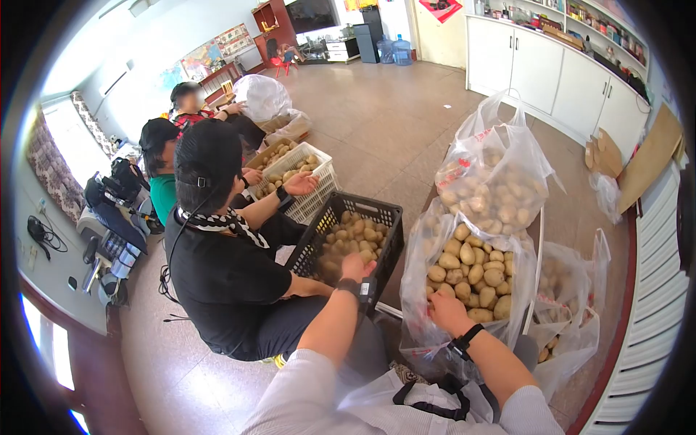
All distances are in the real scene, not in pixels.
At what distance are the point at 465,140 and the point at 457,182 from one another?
18.3 centimetres

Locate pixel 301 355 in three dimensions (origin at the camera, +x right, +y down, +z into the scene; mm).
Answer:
(-101, 252, 354)

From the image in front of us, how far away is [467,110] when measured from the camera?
6.636 ft

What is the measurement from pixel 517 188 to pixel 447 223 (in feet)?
1.098

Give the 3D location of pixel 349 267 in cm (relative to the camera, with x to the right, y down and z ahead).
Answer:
(-1.8, 12.6, 60.3)

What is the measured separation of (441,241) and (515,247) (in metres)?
0.252

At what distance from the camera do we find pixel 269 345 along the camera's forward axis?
2.024ft

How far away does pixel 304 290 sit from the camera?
2.190ft

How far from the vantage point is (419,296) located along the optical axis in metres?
0.572

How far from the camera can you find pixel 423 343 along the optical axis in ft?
1.705

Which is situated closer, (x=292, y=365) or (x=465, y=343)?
(x=292, y=365)

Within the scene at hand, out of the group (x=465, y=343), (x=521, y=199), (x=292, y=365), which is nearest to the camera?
(x=292, y=365)

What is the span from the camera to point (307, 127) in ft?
6.237

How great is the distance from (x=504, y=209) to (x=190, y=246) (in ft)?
3.120

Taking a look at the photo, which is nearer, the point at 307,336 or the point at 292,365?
the point at 292,365

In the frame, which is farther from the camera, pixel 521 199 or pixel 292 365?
pixel 521 199

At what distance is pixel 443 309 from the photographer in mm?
494

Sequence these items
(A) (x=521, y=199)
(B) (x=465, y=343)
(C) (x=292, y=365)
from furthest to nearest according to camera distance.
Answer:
(A) (x=521, y=199)
(B) (x=465, y=343)
(C) (x=292, y=365)

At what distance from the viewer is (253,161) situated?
5.327 ft

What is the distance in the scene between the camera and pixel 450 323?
0.451m

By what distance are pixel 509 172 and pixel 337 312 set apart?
2.645 feet

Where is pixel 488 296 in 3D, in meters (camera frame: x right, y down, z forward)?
(0.410, 0.231, 0.572)

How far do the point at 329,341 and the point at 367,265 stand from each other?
0.307 m
